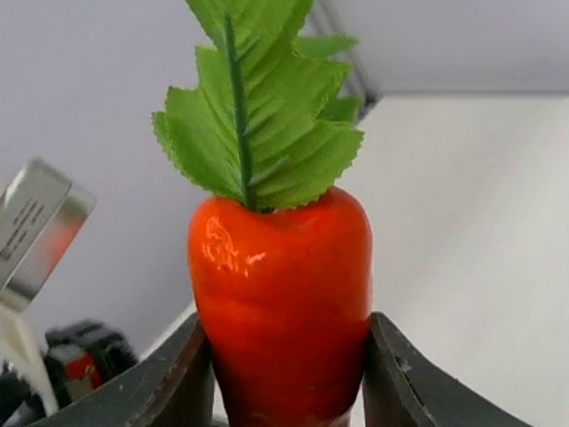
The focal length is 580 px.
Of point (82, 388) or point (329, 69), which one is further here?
point (82, 388)

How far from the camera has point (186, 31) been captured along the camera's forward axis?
0.72m

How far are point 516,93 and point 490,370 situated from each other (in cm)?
40.0

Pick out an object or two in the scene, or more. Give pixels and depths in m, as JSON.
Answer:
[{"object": "carrot", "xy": [277, 279], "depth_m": 0.111}]

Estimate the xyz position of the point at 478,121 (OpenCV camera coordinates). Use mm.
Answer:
(235, -111, 692)

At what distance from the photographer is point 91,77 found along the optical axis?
666 millimetres

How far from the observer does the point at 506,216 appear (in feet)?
1.78

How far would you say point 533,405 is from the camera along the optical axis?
38.6cm

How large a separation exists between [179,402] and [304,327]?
0.03 m

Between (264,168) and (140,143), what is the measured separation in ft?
2.06

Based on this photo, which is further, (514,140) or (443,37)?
(443,37)

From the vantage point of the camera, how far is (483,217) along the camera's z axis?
1.832 feet

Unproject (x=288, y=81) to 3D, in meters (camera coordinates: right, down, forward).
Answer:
(0.001, -0.024, 0.105)

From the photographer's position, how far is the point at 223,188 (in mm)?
114

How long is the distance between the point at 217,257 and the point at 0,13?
0.60 metres

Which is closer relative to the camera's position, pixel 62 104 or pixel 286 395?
pixel 286 395

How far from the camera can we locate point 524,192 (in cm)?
55.5

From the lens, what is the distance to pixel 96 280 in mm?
706
